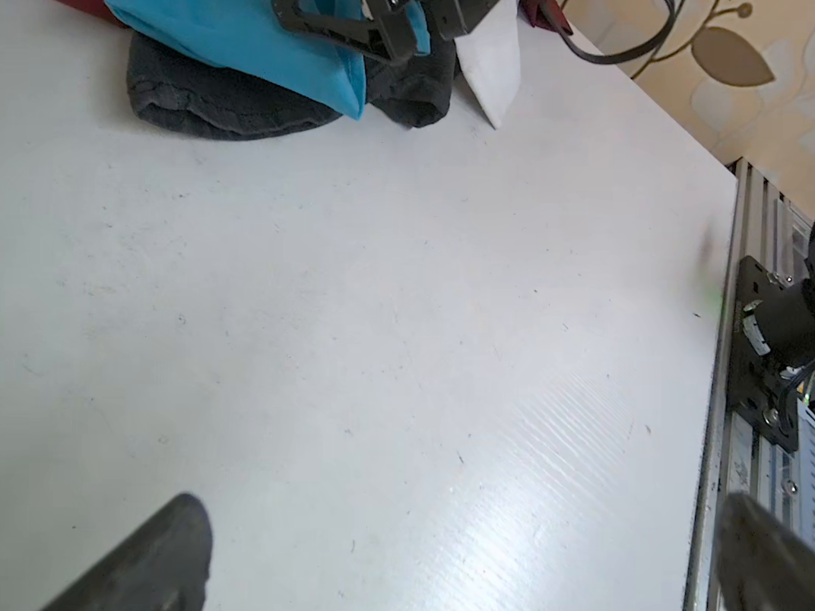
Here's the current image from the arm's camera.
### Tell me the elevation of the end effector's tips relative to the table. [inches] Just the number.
6.6

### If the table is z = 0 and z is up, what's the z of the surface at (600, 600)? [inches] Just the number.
0.0

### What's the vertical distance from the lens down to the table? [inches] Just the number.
10.3

